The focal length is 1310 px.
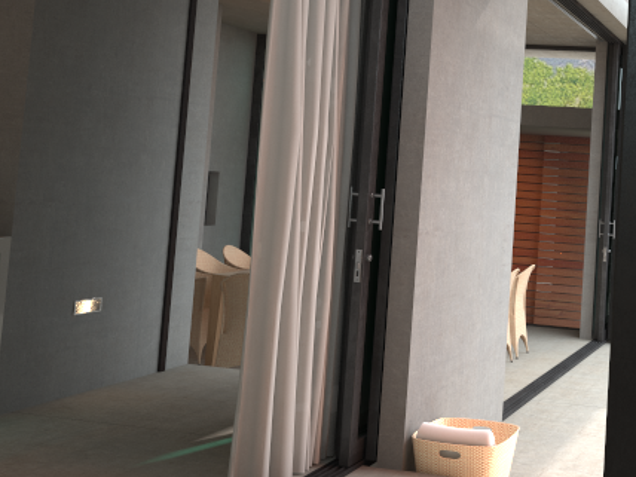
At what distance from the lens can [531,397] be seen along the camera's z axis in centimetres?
1031

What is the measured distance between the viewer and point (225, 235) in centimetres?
1598

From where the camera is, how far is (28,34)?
22.9ft

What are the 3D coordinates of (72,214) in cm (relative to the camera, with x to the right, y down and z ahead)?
(-135, -15, 755)

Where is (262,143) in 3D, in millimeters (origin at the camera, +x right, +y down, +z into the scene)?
(-237, -406, 5669)

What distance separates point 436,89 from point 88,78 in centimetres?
221

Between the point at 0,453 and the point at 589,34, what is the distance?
9.07 metres

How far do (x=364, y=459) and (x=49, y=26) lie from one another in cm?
281

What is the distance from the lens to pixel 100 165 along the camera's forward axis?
25.5 ft

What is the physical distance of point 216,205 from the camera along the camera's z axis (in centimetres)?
1568

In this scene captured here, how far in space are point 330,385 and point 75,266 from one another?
198cm

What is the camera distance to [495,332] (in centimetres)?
803

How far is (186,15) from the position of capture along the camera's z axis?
8571mm

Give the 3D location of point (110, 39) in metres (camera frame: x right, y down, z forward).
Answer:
(-1.20, -1.16, 7.72)

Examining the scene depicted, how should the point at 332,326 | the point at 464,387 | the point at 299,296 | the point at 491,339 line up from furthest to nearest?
1. the point at 491,339
2. the point at 464,387
3. the point at 332,326
4. the point at 299,296

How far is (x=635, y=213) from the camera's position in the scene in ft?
6.50

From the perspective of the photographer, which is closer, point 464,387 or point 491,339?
point 464,387

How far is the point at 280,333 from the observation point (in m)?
5.80

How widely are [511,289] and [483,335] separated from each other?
4.70 metres

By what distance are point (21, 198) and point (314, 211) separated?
1.87 m

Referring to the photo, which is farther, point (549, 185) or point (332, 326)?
point (549, 185)

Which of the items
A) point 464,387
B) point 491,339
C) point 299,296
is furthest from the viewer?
point 491,339

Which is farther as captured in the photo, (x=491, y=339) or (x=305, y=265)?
(x=491, y=339)
